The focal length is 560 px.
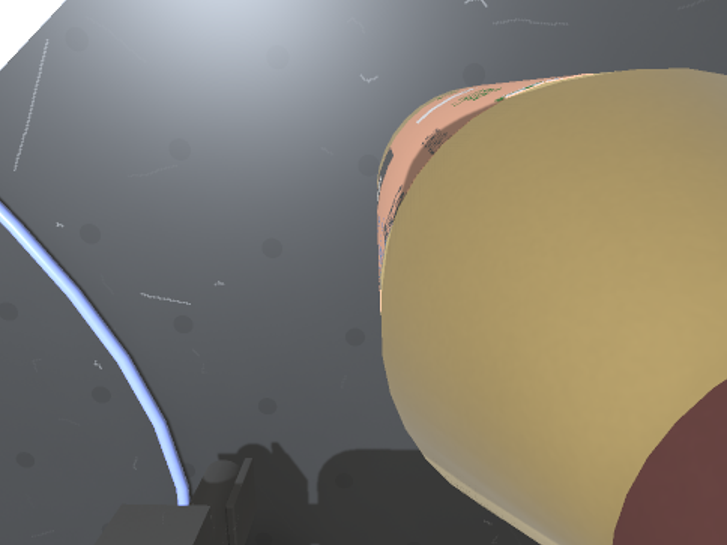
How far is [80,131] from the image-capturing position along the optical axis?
158 mm

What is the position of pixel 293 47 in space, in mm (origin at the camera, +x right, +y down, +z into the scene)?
(-18, -60, 151)

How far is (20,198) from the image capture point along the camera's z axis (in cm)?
16.4

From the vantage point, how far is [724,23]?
147 millimetres

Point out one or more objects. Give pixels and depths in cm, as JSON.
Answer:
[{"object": "bottle", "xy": [624, 322], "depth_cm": 3.8}]

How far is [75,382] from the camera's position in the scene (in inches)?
7.14

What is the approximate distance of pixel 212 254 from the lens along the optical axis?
16.8 centimetres

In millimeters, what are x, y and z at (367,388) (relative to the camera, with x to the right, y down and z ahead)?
(1, 37, 180)

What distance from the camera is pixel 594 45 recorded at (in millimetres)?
149

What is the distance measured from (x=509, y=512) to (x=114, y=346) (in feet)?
0.495

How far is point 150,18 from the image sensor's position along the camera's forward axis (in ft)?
0.489

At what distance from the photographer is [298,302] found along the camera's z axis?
0.172 m
